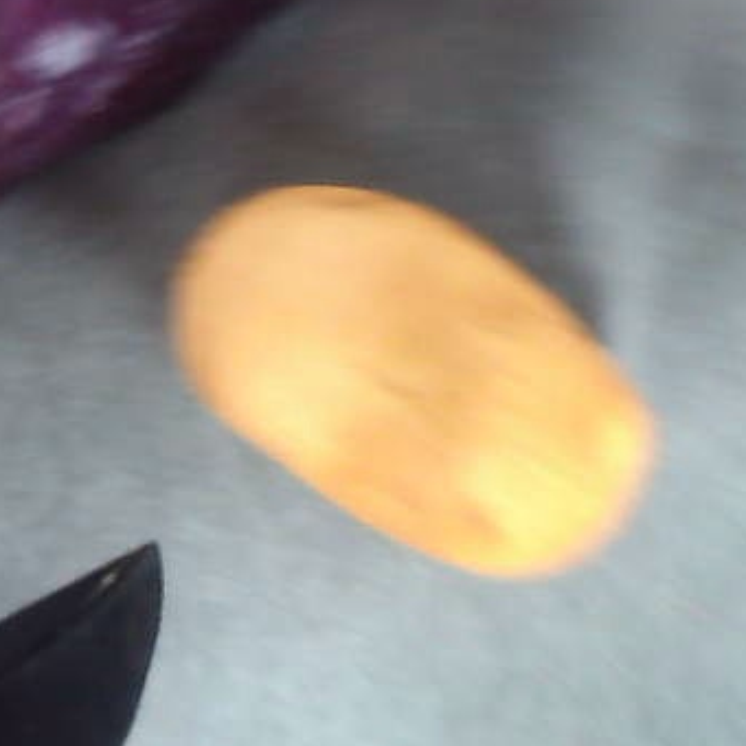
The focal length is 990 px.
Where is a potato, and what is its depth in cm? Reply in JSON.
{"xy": [354, 330], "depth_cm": 16.5}
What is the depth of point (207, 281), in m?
0.171
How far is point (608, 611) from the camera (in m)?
0.244
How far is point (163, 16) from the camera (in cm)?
17.5
